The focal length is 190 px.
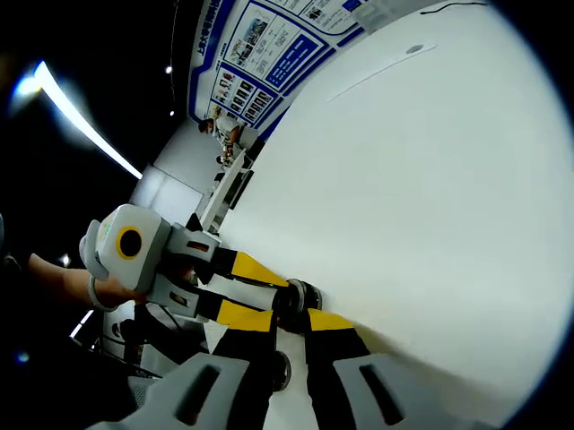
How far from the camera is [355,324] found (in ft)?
0.335

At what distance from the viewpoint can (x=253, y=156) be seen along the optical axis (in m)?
2.245

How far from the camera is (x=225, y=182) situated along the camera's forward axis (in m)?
2.012

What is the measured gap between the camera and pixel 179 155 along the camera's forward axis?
3.759m

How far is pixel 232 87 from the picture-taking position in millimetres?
2397

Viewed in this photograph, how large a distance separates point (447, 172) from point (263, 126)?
3.657 m

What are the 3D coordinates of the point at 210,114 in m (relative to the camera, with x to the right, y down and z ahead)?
(-1.707, -2.287, 3.319)

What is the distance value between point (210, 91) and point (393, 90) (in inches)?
142.40

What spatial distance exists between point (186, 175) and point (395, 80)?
4536mm

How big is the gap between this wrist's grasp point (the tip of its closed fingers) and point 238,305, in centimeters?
4.6

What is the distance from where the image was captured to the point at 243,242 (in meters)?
0.364

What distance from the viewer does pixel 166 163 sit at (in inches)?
143.34

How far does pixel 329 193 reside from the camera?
19.9cm

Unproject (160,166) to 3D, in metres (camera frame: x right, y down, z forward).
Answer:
(-3.078, -1.305, 3.577)

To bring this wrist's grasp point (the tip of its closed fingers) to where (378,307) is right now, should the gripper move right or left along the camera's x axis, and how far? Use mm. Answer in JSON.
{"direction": "right", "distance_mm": 48}

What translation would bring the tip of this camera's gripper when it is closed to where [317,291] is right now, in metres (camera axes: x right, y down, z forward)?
(0.016, -0.009, 0.008)

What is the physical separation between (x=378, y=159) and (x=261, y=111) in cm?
328.1

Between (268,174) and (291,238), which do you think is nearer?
(291,238)

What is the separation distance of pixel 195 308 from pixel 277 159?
0.411 meters

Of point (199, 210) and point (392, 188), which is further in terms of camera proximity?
point (199, 210)

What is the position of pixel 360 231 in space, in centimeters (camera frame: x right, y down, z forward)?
(5.4, 0.8, 13.9)

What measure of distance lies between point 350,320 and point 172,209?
177.12 inches

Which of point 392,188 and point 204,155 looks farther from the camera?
point 204,155

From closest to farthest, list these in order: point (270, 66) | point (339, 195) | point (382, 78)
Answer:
point (339, 195) → point (382, 78) → point (270, 66)

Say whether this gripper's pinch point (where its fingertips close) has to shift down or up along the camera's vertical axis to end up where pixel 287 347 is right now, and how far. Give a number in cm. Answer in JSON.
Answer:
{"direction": "down", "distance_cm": 4.5}

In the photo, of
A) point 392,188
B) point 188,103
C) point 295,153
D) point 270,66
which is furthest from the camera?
point 188,103

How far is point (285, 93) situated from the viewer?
2.272 meters
